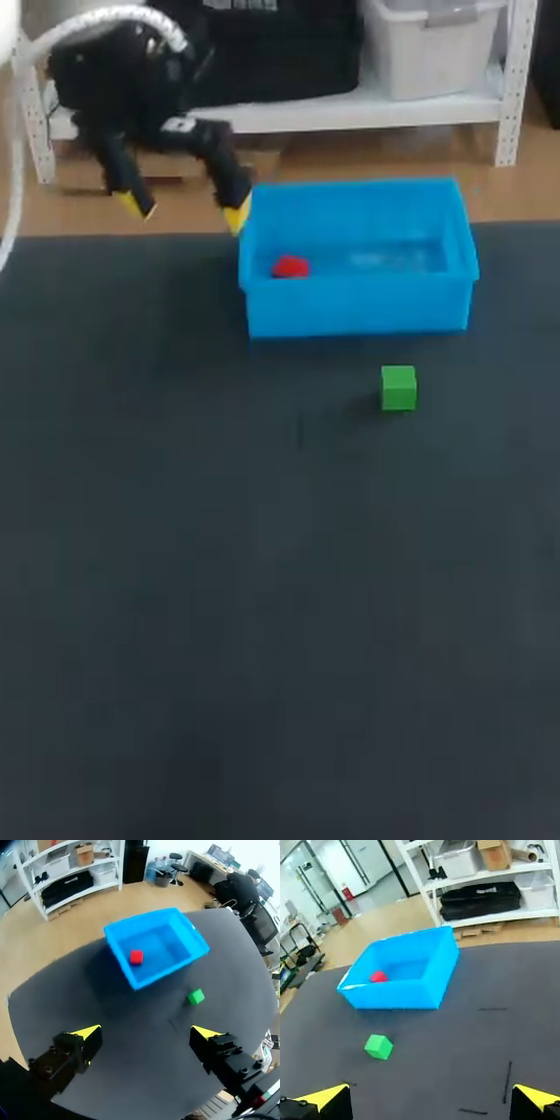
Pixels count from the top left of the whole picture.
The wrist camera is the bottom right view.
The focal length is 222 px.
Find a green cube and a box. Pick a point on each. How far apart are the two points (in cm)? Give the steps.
Green cube: pixel (378, 1047), depth ~ 34.5 cm
Box: pixel (414, 991), depth ~ 36.7 cm
Difference in the image plane ~ 10.6 cm
Depth difference = 36.7 - 34.5 = 2.2 cm
Straight-line distance = sqrt(difference in the image plane**2 + depth difference**2) = sqrt(10.6**2 + 2.2**2) = 10.8 cm
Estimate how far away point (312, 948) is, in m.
3.14
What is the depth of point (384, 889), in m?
3.48
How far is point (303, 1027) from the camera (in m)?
0.54
